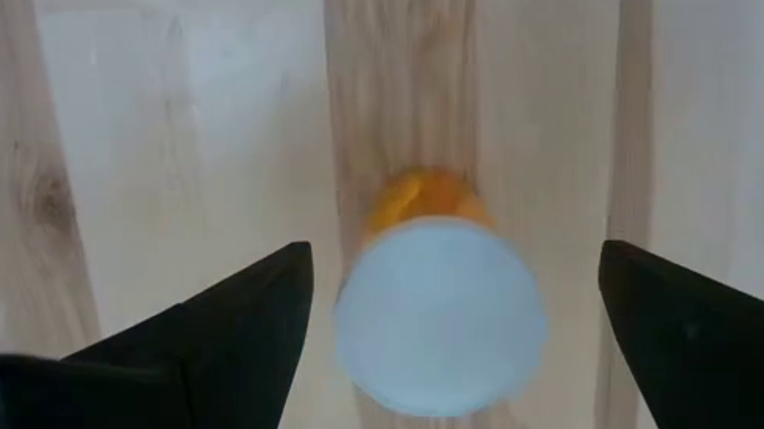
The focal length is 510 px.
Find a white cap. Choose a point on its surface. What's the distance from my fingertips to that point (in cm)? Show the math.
Where the fingertips would meet: pixel (463, 266), depth ≈ 11.0 cm
White cap: pixel (440, 319), depth ≈ 10.7 cm
Forward = object depth − fingertip depth = 10.7 − 11.0 = -0.3 cm
Right of the fingertips ≈ -0.5 cm
Down from the fingertips ≈ 1.1 cm
Total distance = √(forward² + right² + down²) = √((-0.3)² + (-0.5)² + 1.1²) = 1.2 cm
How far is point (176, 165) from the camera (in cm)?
16.5
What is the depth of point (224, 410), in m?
0.07
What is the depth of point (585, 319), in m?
0.18
